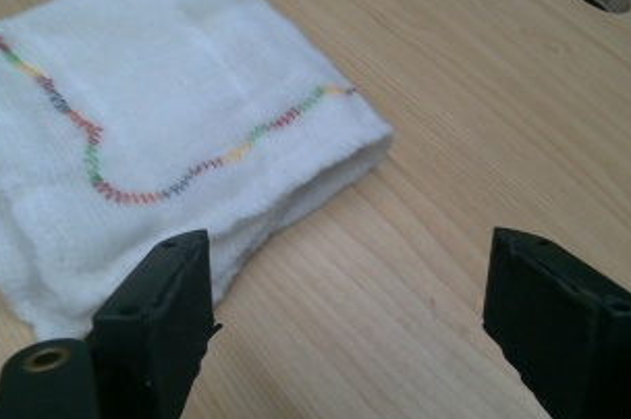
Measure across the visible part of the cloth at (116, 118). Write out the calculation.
Actual size ≈ 12.8 cm
Edges: (25, 10), (239, 264)
Apparent size = √((239 - 25)² + (264 - 10)²) = 332 px
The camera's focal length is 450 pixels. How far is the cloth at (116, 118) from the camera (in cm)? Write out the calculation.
Distance from the camera = focal length × actual size / apparent size = 450 × 12.8 / 332 = 17.3 cm
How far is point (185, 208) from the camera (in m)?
0.156
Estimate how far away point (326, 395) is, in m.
0.156
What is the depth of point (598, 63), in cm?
28.4
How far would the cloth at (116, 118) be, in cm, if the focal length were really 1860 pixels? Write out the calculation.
Distance from the camera = focal length × actual size / apparent size = 1860 × 12.8 / 332 = 71.7 cm
